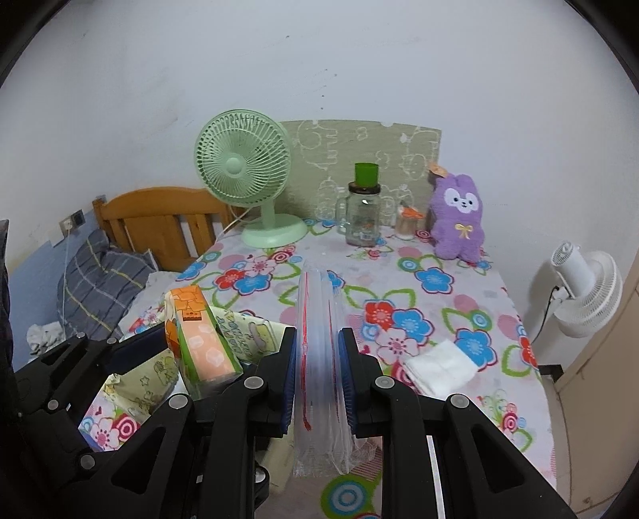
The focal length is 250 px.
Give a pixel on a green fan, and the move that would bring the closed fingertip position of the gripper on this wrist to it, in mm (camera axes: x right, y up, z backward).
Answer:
(248, 175), offset (-136, 227, -312)

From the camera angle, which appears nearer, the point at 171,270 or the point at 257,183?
the point at 257,183

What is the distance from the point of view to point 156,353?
13.0cm

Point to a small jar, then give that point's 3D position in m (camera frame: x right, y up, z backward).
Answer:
(407,223), at (0.221, 0.122, -0.565)

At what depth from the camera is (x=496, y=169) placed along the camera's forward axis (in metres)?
0.484

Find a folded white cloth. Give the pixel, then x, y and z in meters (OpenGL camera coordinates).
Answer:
[441,367], at (0.157, -0.118, -0.266)

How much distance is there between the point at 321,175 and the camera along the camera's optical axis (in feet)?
2.085

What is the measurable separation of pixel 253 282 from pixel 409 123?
0.523 m

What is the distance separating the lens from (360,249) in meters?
0.557

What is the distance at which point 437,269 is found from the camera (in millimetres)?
482

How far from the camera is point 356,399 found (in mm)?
73

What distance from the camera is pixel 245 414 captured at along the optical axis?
6.3 centimetres

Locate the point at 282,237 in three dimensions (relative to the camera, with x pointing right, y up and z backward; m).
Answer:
(-0.084, 0.088, -0.588)

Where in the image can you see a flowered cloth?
(399, 279)

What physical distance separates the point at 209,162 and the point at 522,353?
26.67 inches

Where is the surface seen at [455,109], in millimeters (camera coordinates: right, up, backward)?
(339, 406, -435)

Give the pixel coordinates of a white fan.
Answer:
[587, 291]

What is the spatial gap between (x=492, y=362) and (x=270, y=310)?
370mm

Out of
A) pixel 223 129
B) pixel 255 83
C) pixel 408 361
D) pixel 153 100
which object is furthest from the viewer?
pixel 153 100

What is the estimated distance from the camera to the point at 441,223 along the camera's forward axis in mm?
506

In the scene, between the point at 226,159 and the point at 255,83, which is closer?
the point at 226,159

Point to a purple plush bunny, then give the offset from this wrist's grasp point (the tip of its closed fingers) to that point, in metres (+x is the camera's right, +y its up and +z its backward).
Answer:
(459, 219), offset (0.319, 0.158, -0.350)

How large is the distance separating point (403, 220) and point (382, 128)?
24.0 centimetres
